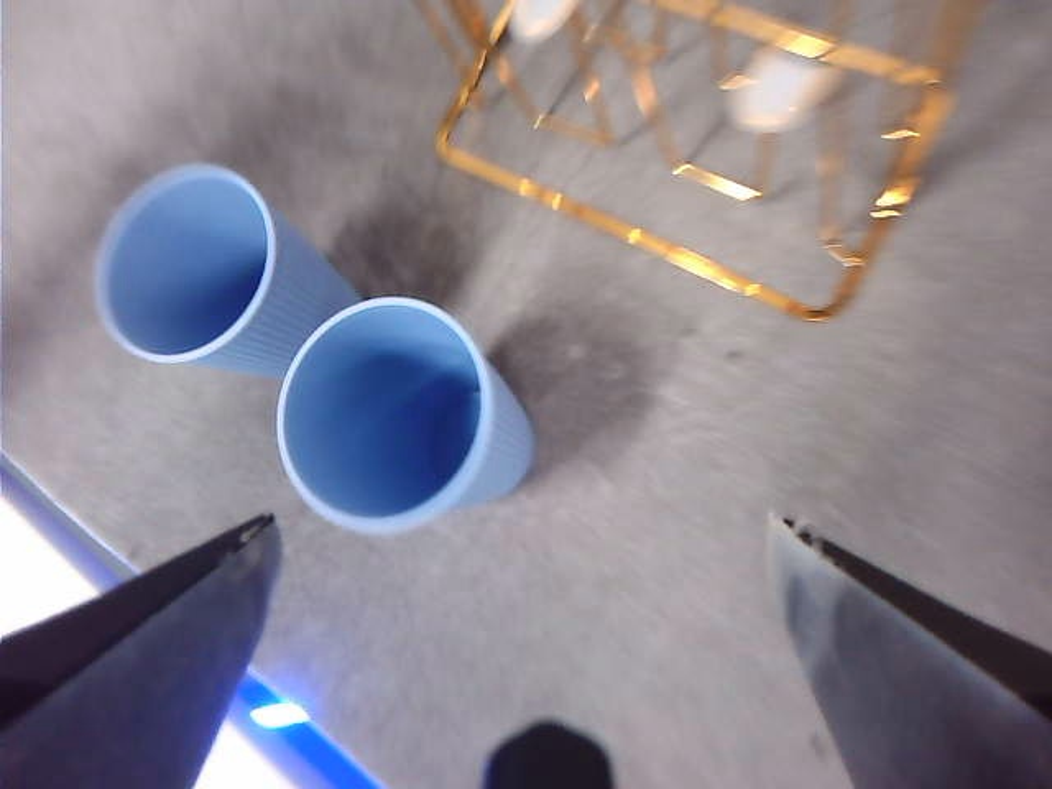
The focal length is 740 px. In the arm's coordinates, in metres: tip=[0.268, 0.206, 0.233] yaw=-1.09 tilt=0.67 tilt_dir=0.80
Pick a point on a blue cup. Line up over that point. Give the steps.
Blue cup: at (403, 431)
Spot straight below the gripper: (654, 583)
Error right in the image ≈ -0.112 m
Error up in the image ≈ 0.068 m
Image right, in the arm's axes = (cos(yaw), sin(yaw)) = (cos(-1.09), sin(-1.09)) = (0.462, -0.887)
Image up, in the arm's axes = (-sin(yaw), cos(yaw)) = (0.887, 0.462)
Move = error right * image right + error up * image up = -0.112 * (0.462, -0.887) + 0.068 * (0.887, 0.462) = (0.009, 0.131) m
Target = tip + move = (0.268, 0.206) + (0.009, 0.131) = (0.277, 0.337) m
Distance to move = sqrt(0.009^2 + 0.131^2) = 0.131 m
Already lined up (within 0.02 m)? 0.131 >= 0.02, so no
